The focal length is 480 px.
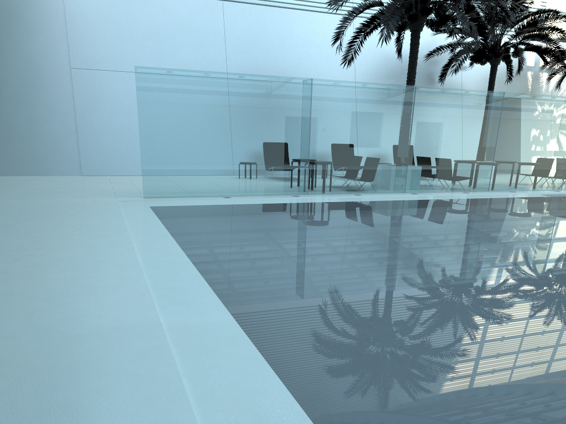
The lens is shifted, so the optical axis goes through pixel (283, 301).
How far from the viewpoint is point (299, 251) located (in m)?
6.31

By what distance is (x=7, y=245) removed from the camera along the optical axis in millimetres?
6029

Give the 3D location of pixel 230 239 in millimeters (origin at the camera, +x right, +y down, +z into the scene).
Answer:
(-758, -895, 6924)

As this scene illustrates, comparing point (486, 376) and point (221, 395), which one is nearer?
point (221, 395)

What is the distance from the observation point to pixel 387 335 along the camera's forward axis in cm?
369

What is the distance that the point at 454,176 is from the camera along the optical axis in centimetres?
1331

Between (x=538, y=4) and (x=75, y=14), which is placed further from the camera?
(x=538, y=4)

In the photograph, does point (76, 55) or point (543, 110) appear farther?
point (76, 55)

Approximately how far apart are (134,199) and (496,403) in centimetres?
923

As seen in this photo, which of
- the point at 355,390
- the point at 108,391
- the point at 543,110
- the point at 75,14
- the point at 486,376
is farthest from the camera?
the point at 75,14

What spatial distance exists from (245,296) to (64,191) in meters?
8.77

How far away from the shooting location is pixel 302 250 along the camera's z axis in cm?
637

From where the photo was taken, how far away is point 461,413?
2.66 m

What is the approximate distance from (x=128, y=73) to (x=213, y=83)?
6.83 m

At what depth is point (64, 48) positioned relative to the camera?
14.9 m

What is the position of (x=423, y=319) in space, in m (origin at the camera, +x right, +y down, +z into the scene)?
(1.18, 0.15, 4.03)

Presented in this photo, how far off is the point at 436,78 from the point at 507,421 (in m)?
20.2

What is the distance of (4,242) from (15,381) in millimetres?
4160

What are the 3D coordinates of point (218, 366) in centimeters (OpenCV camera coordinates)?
(-42, 42, 309)

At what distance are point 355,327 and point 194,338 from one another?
126 centimetres

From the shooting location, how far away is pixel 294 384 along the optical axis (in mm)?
2931

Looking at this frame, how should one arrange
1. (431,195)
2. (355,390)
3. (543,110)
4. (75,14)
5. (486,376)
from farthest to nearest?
1. (75,14)
2. (543,110)
3. (431,195)
4. (486,376)
5. (355,390)

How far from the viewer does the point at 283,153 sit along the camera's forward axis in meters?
11.4
